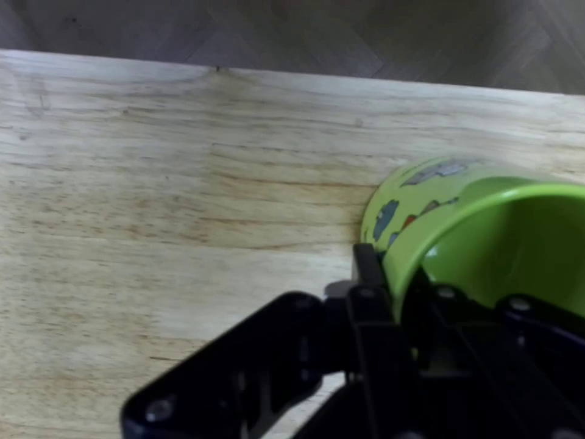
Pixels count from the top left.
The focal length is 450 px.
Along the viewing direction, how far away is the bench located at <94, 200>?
around 8.8 inches

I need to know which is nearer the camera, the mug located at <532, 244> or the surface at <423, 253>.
the surface at <423, 253>

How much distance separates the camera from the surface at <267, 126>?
around 8.5 inches

